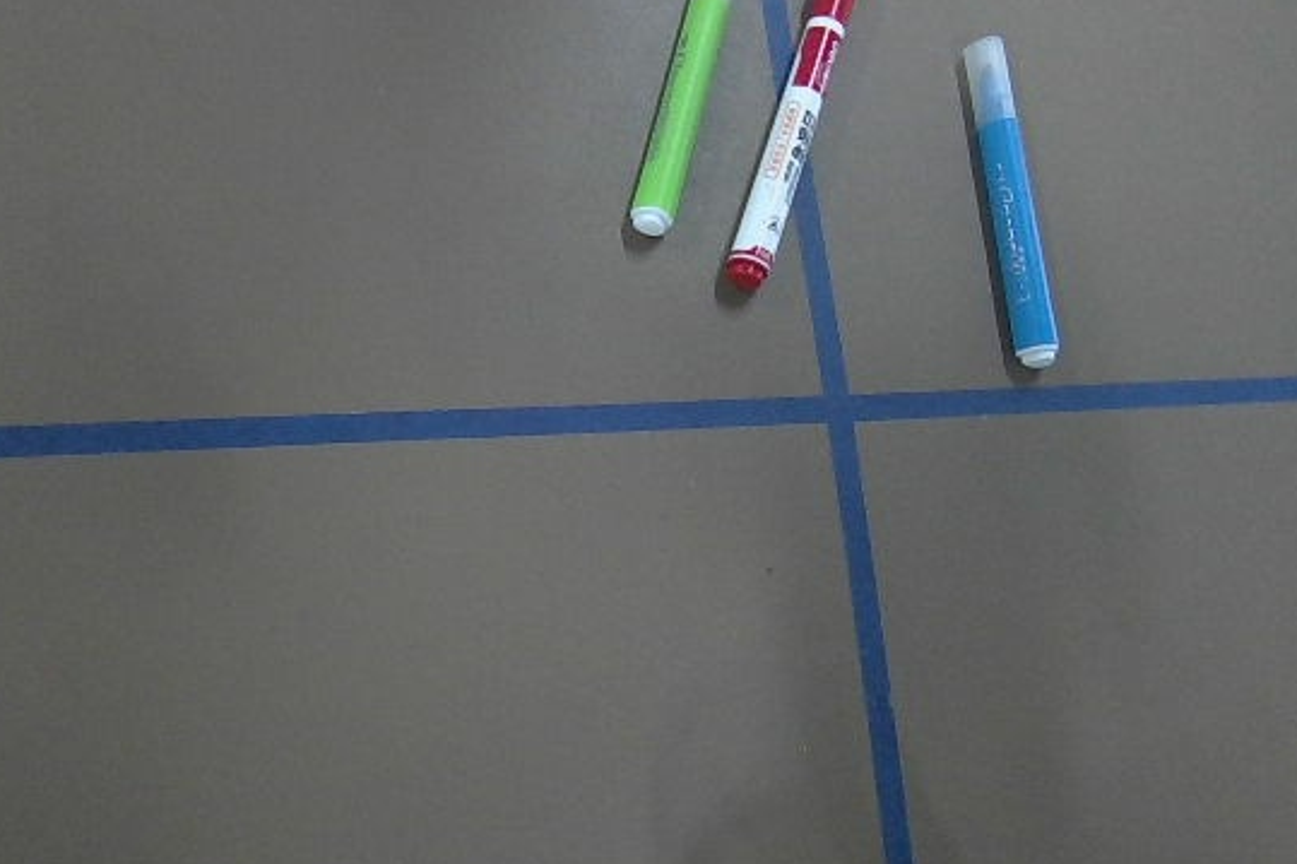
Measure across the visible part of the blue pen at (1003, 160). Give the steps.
Actual size: about 13.4 cm
Edges: (981, 40), (1041, 367)
Apparent size = sqrt((1041 - 981)^2 + (367 - 40)^2) = 332 px
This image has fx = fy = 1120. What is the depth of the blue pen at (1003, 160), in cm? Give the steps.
Distance from the camera = focal length * actual size / apparent size = 1120 * 13.4 / 332 = 45.2 cm
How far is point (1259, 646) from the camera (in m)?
0.418
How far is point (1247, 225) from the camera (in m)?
0.462
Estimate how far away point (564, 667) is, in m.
0.366
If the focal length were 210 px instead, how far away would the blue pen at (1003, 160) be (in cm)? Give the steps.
Distance from the camera = focal length * actual size / apparent size = 210 * 13.4 / 332 = 8.5 cm
